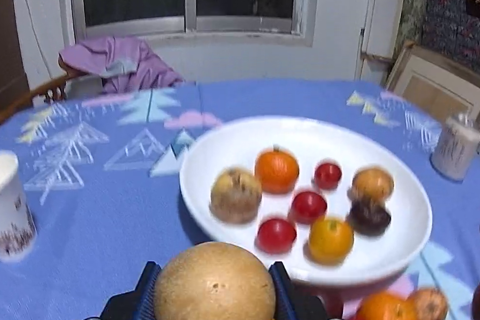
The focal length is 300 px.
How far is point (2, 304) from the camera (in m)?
0.193
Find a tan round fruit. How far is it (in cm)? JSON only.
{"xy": [213, 296], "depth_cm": 9.1}
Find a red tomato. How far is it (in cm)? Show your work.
Position in the image: (275, 237)
Endpoints: (258, 231), (294, 240)
Size in pixels = sqrt((294 - 258)^2 + (240 - 231)^2) = 37 px
Real size ≈ 2.9 cm
Depth = focal length * real size / size in pixels = 300 * 2.9 / 37 = 23.5 cm
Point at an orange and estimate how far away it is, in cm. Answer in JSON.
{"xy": [391, 317], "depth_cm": 15.6}
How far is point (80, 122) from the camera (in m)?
0.450
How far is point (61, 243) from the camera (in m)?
0.254
